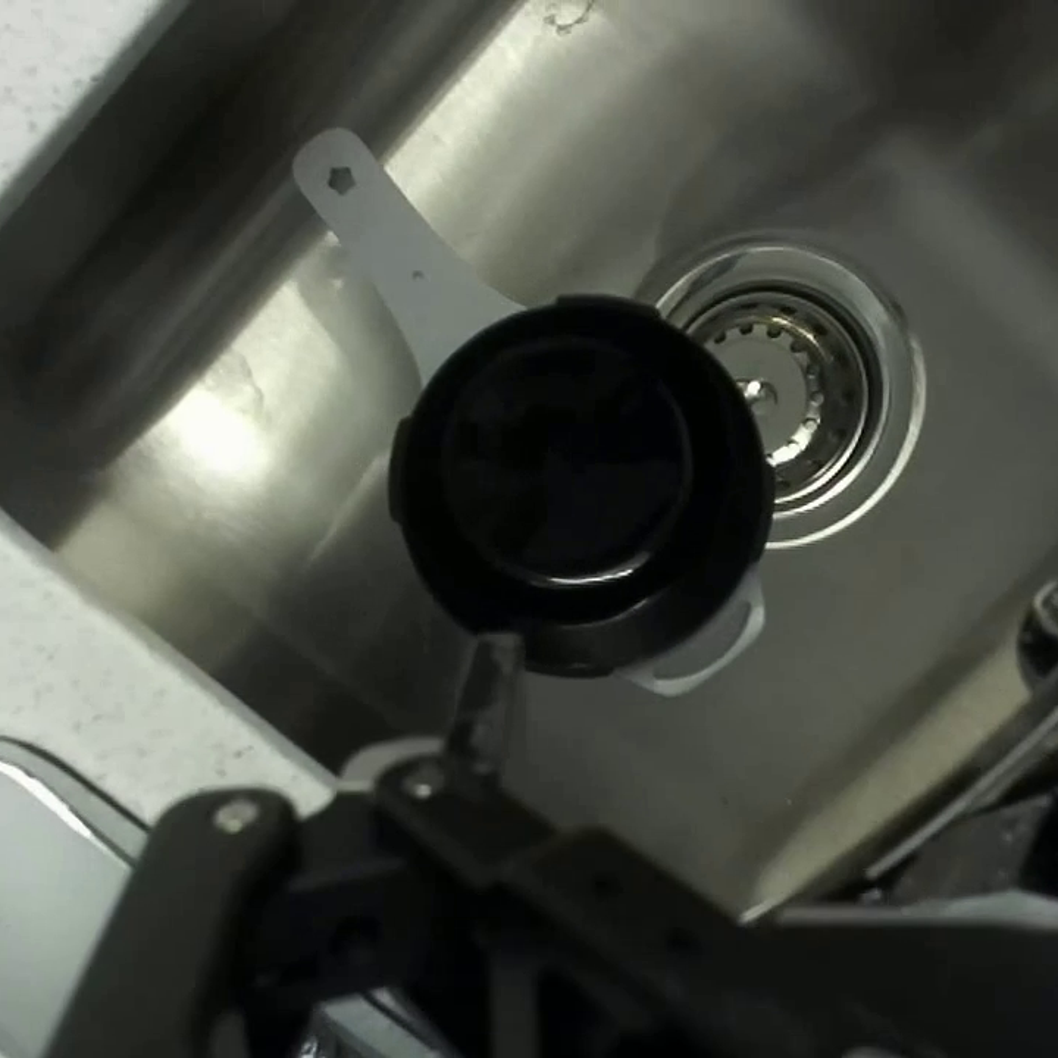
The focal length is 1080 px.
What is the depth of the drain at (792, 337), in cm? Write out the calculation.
True span ~ 11.2 cm
Opposite edges: (749, 244), (872, 507)
Span in pixels = sqrt((872 - 749)**2 + (507 - 244)**2) = 290 px
Depth = focal length * true span / span in pixels = 1080 * 11.2 / 290 = 41.7 cm
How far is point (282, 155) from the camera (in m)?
0.35
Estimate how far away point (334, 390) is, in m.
0.39
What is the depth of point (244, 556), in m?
0.39
